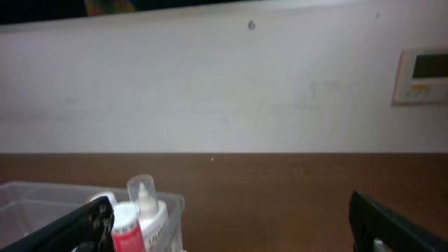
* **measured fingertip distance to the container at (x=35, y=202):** 0.421 m
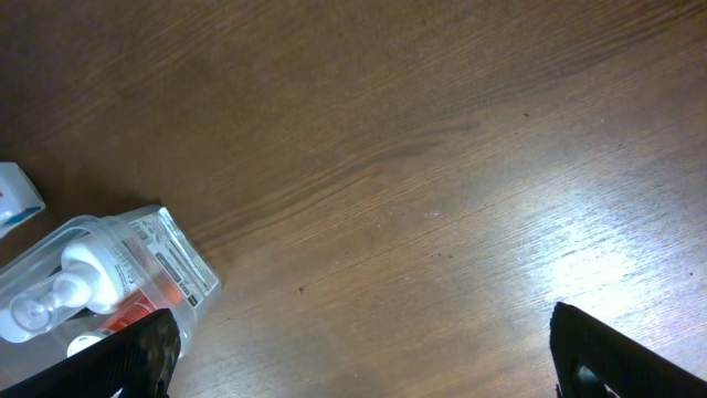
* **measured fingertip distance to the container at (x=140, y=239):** 0.262 m
